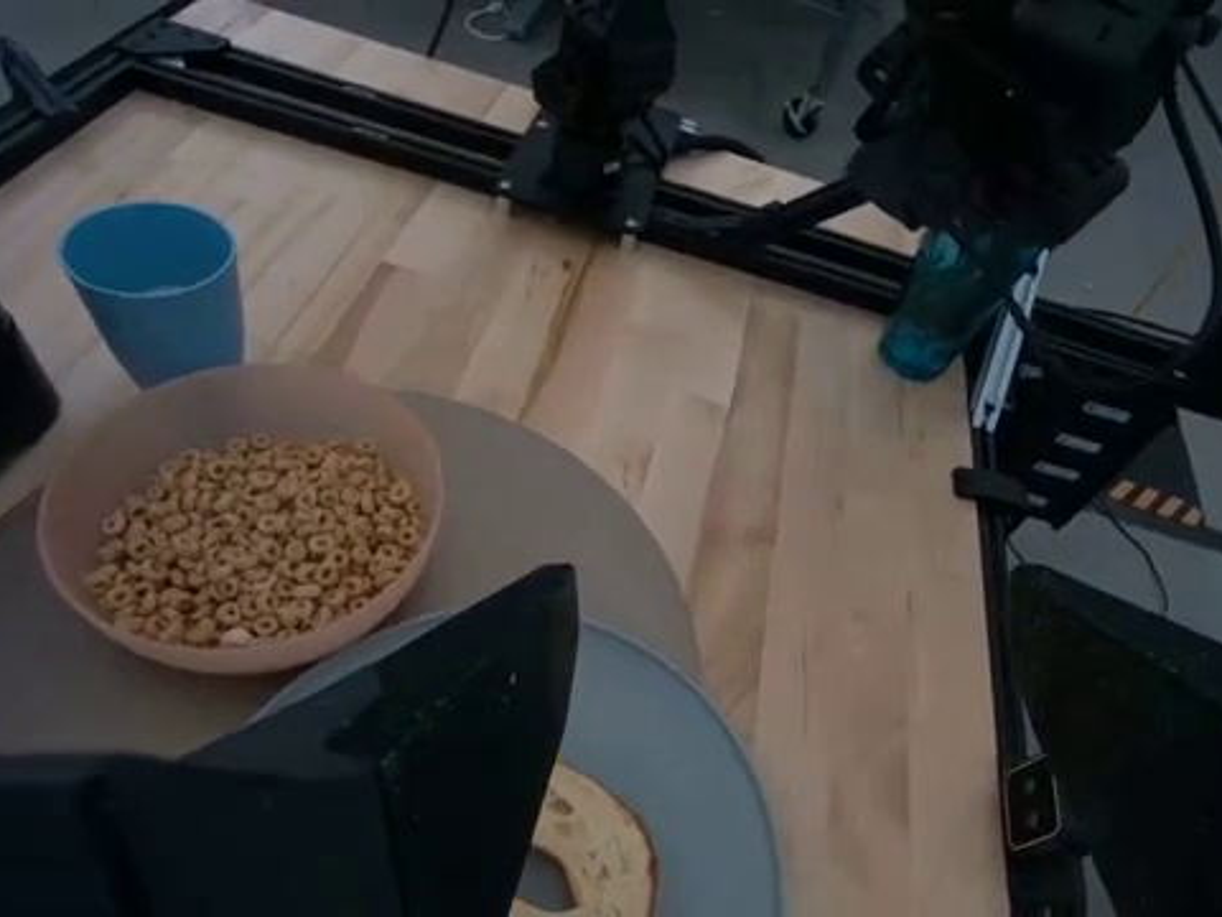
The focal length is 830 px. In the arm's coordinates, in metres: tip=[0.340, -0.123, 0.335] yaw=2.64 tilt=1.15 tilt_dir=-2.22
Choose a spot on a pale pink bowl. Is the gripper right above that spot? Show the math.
Pale pink bowl: pixel (245, 648)
Spot straight below the gripper: below the picture
Gap right in the picture ≈ -0.152 m
Gap up in the picture ≈ 0.137 m
Picture right, in the arm's axes = (cos(yaw), sin(yaw)) = (cos(2.64), sin(2.64)) = (-0.877, 0.481)
Picture up, in the arm's axes = (-sin(yaw), cos(yaw)) = (-0.481, -0.877)
Move = gap right * picture right + gap up * picture up = -0.152 * (-0.877, 0.481) + 0.137 * (-0.481, -0.877) = (0.067, -0.193) m
Target = tip + move = (0.340, -0.123) + (0.067, -0.193) = (0.407, -0.316) m
Distance to move = sqrt(0.067^2 + (-0.193)^2) = 0.204 m
Lined up (within 0.02 m)? 0.204 >= 0.02, so no
